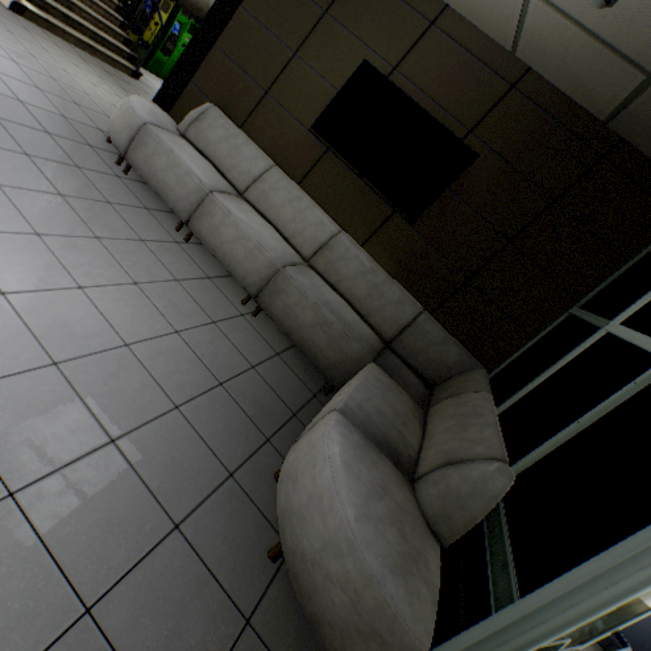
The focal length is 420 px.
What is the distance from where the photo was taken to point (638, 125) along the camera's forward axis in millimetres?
3388

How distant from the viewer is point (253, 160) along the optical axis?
4.52 m

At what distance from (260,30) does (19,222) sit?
3.49 meters

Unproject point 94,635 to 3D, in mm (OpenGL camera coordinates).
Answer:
(-791, -1048, -1447)

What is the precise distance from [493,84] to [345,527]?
4.00 metres

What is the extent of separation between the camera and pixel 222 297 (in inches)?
153

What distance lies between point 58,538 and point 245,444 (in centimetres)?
124

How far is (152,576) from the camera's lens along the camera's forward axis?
5.65 feet

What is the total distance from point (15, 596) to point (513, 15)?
15.0ft

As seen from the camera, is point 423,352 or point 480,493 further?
point 423,352

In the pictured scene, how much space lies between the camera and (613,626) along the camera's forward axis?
2.12m

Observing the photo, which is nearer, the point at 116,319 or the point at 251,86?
the point at 116,319

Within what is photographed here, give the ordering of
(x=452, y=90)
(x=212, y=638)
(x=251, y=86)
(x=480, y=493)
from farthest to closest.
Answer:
1. (x=251, y=86)
2. (x=452, y=90)
3. (x=480, y=493)
4. (x=212, y=638)

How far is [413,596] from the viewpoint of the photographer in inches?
72.4

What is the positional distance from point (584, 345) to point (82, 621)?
3228 mm

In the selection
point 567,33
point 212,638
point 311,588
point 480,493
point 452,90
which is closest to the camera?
point 212,638

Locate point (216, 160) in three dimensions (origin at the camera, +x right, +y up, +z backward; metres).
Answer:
(-1.23, 1.88, -4.54)

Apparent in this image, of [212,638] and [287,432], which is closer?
[212,638]

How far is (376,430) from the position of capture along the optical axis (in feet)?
8.85

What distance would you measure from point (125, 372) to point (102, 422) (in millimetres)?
400

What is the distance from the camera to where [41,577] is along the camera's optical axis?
1.43 meters

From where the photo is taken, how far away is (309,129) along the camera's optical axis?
172 inches

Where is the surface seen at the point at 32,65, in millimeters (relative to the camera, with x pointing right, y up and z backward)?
(-3553, 3162, -4602)
